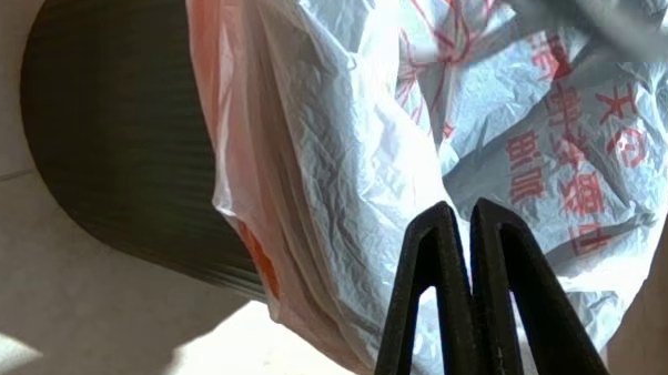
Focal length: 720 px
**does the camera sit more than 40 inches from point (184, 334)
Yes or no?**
No.

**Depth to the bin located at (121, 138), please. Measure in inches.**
~13.8 inches.

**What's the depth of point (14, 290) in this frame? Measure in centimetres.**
~41.0 centimetres.

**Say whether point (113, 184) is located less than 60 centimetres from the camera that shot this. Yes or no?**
Yes.

